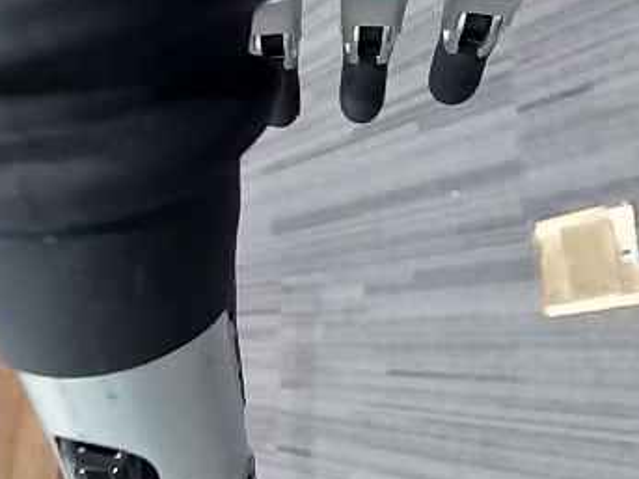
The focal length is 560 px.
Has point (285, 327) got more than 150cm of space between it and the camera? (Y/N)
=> N
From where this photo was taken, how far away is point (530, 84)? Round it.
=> 80cm
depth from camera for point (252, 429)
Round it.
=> 117cm
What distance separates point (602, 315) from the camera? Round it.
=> 69cm
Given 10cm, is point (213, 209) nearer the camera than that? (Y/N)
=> Y
